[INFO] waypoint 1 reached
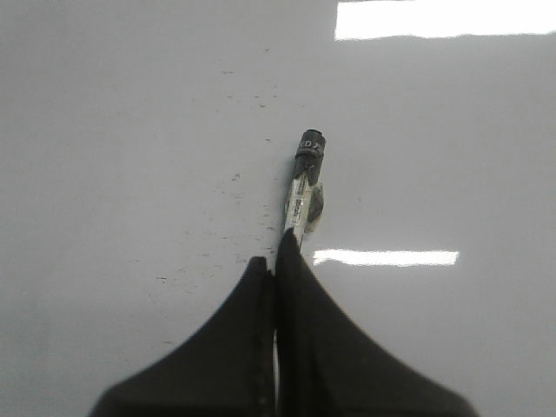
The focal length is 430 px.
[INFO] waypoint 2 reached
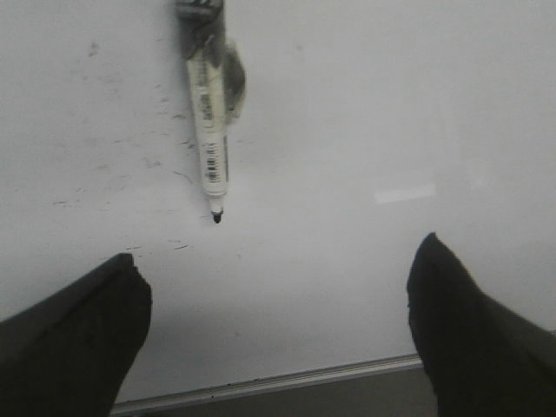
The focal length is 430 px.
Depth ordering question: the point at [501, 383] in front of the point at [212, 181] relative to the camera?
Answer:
yes
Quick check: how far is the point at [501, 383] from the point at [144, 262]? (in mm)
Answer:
238
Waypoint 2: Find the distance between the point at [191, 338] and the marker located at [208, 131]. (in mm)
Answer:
174
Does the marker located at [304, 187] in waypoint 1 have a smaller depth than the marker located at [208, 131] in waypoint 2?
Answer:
no
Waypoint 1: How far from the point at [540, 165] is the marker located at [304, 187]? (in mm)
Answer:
205
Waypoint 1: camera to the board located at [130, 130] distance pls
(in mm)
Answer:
360
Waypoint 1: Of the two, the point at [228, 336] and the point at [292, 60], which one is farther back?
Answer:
point at [292, 60]
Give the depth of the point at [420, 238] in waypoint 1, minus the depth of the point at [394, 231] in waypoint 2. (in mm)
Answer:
57
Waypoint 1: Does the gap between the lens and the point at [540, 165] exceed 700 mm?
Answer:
no
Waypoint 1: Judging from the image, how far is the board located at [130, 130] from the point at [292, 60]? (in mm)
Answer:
149
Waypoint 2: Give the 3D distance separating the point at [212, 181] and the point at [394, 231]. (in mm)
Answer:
127
